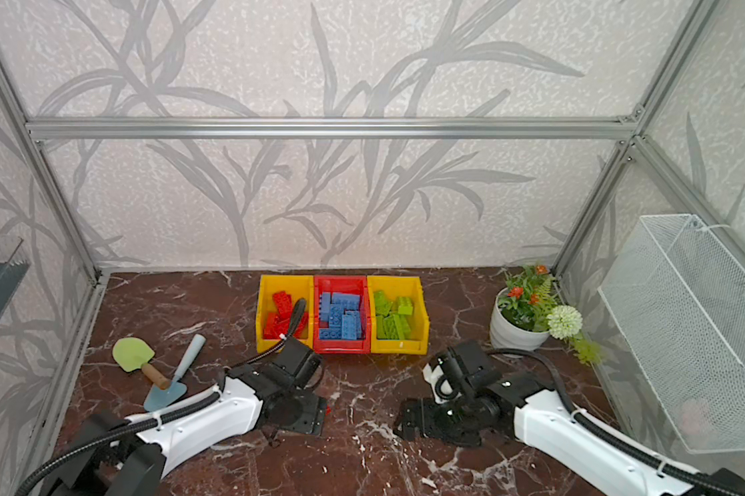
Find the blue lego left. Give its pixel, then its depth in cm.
(341, 311), 111.2 cm
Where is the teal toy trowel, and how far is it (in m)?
(196, 343), 1.060 m
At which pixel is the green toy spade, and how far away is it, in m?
(131, 354), 1.074 m
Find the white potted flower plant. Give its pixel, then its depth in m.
(528, 311), 0.963 m
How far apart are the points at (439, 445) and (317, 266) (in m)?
0.54
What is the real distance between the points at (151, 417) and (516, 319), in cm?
79.9
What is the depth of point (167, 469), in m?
0.51
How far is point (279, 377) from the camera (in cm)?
71.2
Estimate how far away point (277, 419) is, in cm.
68.6
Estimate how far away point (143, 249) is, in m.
1.22
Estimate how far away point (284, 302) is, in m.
1.12
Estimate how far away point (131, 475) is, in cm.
45.6
